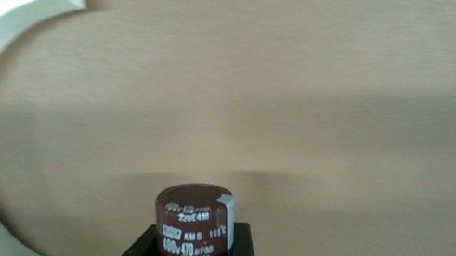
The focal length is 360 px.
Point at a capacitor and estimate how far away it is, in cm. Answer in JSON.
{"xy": [193, 212], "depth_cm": 12.6}
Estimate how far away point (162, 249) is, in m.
0.13
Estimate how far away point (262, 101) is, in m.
0.19
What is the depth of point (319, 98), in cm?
19.0
